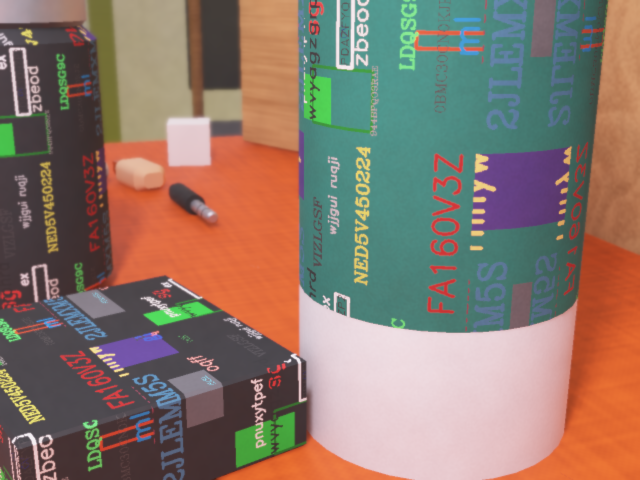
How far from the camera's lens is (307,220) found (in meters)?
0.21

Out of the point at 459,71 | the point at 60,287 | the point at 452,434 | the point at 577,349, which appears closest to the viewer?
the point at 459,71

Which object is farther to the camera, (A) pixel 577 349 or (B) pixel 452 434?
(A) pixel 577 349

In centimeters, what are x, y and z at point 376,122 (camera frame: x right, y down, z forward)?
(1.3, -2.6, 18.2)

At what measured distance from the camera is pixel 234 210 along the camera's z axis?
1.489 ft

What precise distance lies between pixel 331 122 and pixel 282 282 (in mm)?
158

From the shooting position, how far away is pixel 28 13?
27.7 cm

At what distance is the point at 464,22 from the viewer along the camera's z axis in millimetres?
171

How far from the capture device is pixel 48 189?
29.3 cm

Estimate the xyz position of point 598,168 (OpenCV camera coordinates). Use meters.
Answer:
(0.137, -0.035, 0.401)

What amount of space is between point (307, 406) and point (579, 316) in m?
0.13

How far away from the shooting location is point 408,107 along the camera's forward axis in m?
0.18

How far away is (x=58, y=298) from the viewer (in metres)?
0.25

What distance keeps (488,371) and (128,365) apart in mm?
89

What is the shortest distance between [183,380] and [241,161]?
15.68 inches

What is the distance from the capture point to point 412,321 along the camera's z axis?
0.19 meters

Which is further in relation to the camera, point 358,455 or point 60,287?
point 60,287
